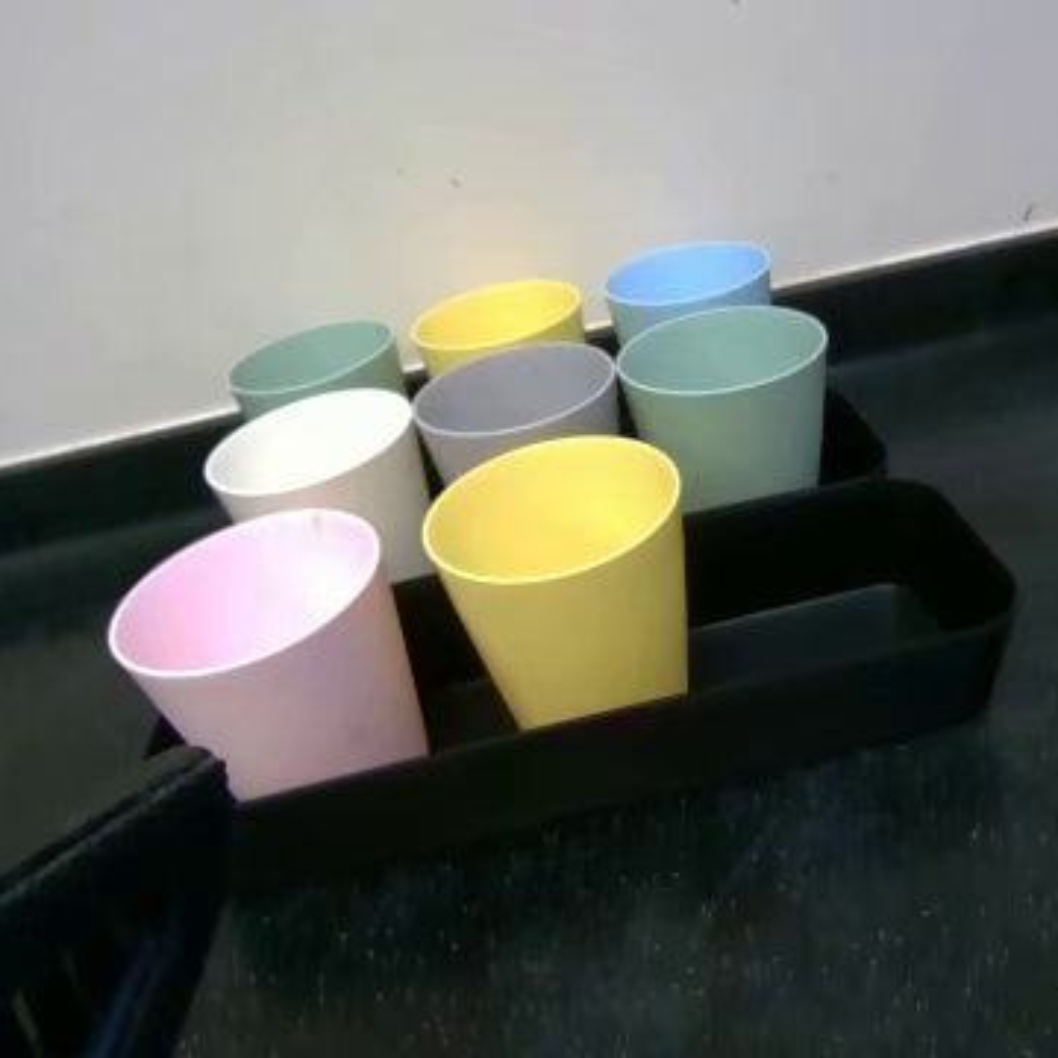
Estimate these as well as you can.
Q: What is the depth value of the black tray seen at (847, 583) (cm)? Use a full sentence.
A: The camera's distance to the black tray seen at (847, 583) comes out to 34.5 centimeters.
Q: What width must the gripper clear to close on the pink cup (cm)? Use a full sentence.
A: The pink cup is approximately 6.5 centimeters in width.
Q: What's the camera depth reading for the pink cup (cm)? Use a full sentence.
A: Along the camera's viewing axis, the pink cup is 28.5 centimeters out.
